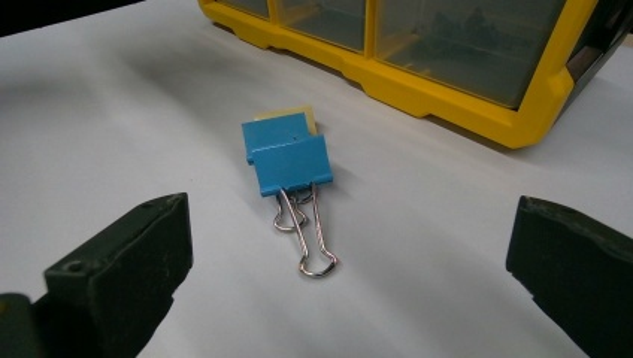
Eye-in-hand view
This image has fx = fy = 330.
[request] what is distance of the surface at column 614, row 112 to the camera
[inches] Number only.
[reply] 9.0
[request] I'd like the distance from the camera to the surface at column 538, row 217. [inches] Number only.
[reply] 3.0
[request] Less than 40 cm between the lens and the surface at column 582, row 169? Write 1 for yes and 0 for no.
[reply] 1
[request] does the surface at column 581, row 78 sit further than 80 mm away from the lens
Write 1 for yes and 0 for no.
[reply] 1
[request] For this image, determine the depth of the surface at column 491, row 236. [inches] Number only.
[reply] 6.6
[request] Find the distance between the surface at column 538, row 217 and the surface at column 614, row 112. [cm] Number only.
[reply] 22.5
